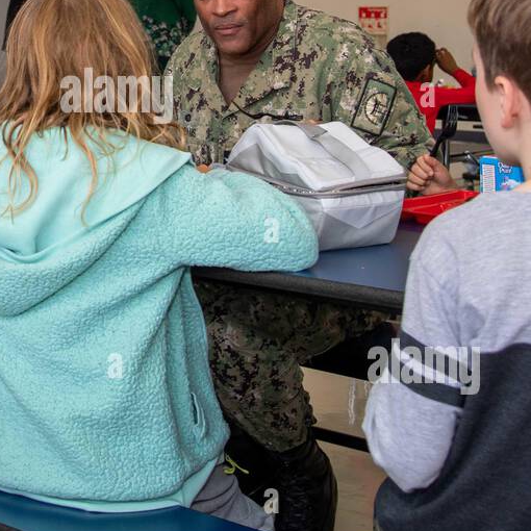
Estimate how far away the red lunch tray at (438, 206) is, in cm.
224.6
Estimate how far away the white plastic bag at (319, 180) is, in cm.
199.7
